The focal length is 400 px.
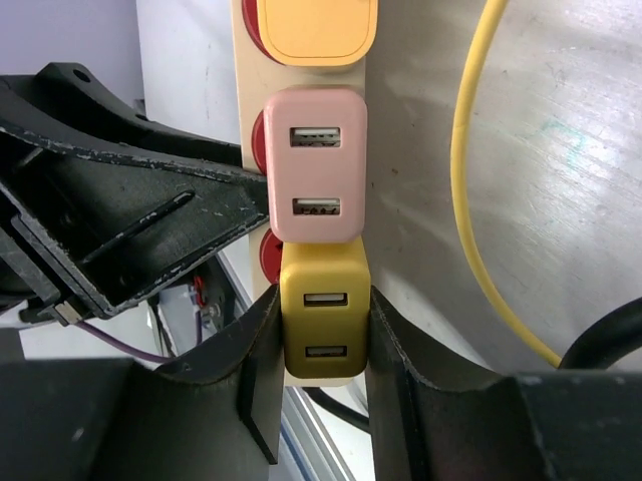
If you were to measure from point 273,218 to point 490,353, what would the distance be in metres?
0.087

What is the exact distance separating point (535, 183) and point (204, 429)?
103mm

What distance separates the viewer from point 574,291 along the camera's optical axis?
0.350ft

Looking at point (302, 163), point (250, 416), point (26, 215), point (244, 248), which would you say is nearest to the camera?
point (250, 416)

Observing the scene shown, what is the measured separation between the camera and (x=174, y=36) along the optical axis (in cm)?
36.7

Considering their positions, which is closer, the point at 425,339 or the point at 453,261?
the point at 425,339

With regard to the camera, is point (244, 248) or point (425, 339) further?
point (244, 248)

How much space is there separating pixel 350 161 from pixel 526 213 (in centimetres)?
5.4

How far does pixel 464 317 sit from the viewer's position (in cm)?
14.2

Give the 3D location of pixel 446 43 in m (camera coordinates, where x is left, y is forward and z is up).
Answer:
(-0.037, 0.124, 0.065)

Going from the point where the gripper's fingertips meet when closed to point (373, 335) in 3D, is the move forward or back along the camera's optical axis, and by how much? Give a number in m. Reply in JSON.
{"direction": "back", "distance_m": 0.041}

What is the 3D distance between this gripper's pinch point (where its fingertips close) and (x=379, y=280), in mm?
39

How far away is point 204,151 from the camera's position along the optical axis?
17.5 cm

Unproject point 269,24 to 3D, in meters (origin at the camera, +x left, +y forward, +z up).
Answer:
(0.014, 0.094, 0.054)

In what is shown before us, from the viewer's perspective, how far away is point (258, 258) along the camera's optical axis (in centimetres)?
15.5

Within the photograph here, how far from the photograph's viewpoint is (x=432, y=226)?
0.146m

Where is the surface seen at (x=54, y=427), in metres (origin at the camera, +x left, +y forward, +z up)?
(0.022, 0.031, -0.014)

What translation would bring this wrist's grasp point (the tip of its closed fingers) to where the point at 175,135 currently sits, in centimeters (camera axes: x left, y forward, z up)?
(6.7, 2.6, 6.7)

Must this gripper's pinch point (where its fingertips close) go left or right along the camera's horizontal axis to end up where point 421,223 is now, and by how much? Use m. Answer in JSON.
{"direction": "right", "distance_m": 0.037}

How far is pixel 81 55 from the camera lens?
19.76 inches

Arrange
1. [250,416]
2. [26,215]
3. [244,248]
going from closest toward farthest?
1. [250,416]
2. [26,215]
3. [244,248]

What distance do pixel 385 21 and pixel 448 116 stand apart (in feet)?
0.152

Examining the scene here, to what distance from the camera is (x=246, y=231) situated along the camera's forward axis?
0.149 meters

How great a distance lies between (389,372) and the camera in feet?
0.248

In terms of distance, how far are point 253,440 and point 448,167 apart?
103mm

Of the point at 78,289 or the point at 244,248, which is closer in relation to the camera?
the point at 78,289

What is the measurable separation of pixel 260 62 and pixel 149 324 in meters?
0.879
